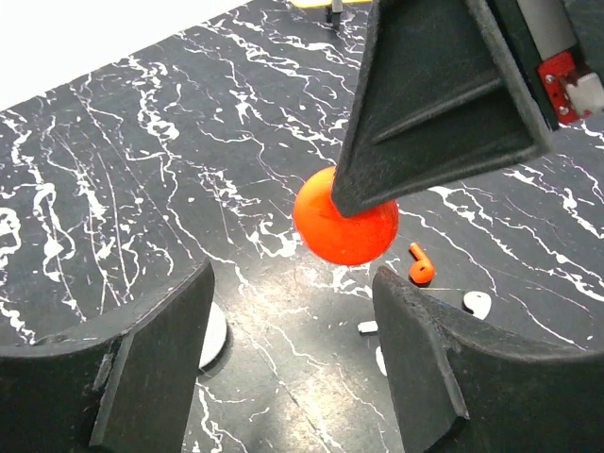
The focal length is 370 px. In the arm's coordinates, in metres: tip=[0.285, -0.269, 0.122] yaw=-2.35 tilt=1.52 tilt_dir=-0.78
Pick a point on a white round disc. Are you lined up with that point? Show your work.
White round disc: pixel (477, 302)
Where the gripper would land if lowered vertically: (305, 362)
Gap right in the picture ≈ 0.114 m
Gap up in the picture ≈ 0.033 m
Picture right, in the arm's axes = (cos(yaw), sin(yaw)) = (cos(-2.35), sin(-2.35)) = (-0.703, -0.711)
Picture up, in the arm's axes = (-sin(yaw), cos(yaw)) = (0.711, -0.703)
Move = gap right × picture right + gap up × picture up = 0.114 × (-0.703, -0.711) + 0.033 × (0.711, -0.703) = (-0.057, -0.104) m
Goal = tip + move = (0.285, -0.269) + (-0.057, -0.104) = (0.228, -0.373) m
Length of the move = √((-0.057)² + (-0.104)²) = 0.119 m
Lined up (within 0.02 m)? 0.119 ≥ 0.02, so no
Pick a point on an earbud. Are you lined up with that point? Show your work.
Earbud: pixel (422, 271)
Where the gripper would land if lowered vertically: (305, 362)
Gap right in the picture ≈ 0.082 m
Gap up in the picture ≈ 0.056 m
Picture right, in the arm's axes = (cos(yaw), sin(yaw)) = (cos(-2.35), sin(-2.35)) = (-0.703, -0.711)
Picture up, in the arm's axes = (-sin(yaw), cos(yaw)) = (0.711, -0.703)
Move = gap right × picture right + gap up × picture up = 0.082 × (-0.703, -0.711) + 0.056 × (0.711, -0.703) = (-0.018, -0.098) m
Goal = tip + move = (0.285, -0.269) + (-0.018, -0.098) = (0.267, -0.367) m
Length of the move = √((-0.018)² + (-0.098)²) = 0.100 m
Lined up (within 0.02 m)? 0.100 ≥ 0.02, so no
